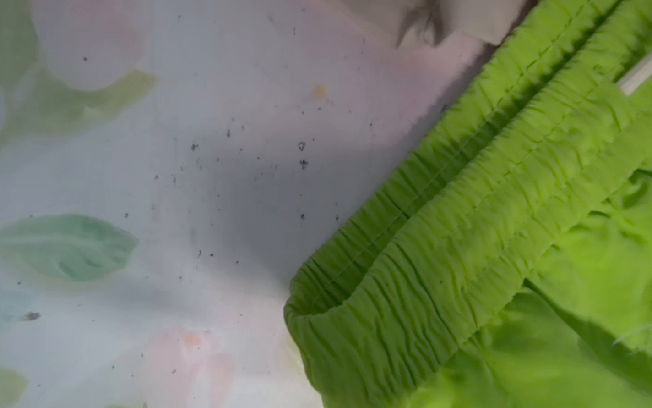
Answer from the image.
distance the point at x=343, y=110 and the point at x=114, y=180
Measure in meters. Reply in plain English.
In the real scene, the point at x=343, y=110 and the point at x=114, y=180 are separated by 0.093 meters, point to point.
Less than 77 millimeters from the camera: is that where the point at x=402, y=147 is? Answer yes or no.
No.
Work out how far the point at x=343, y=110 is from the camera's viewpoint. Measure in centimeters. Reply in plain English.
The point at x=343, y=110 lies at roughly 13.0 centimeters from the camera.
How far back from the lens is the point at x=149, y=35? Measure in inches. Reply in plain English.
The point at x=149, y=35 appears at a camera distance of 5.0 inches.
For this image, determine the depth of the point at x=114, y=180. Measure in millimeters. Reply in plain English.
In this image, the depth of the point at x=114, y=180 is roughly 127 millimeters.
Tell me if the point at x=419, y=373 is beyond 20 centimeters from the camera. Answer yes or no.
No.
